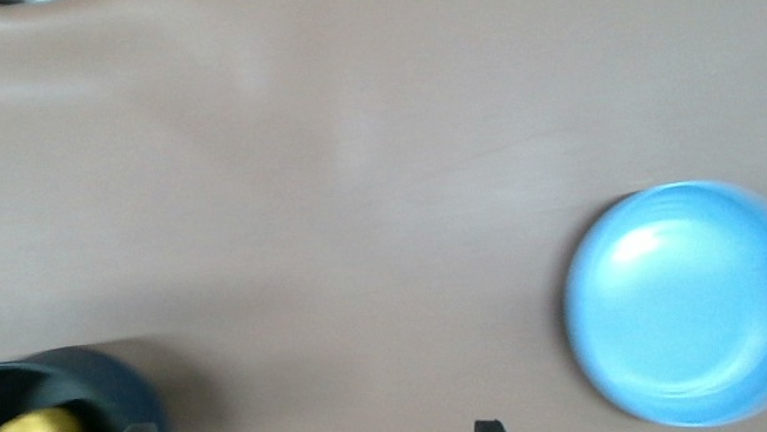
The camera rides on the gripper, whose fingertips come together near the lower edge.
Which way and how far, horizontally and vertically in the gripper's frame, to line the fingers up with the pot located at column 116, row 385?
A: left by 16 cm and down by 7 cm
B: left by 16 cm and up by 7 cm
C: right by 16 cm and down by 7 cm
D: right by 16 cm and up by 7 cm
A

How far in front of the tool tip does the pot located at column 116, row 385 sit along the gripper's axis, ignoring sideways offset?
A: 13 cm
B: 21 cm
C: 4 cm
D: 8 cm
B

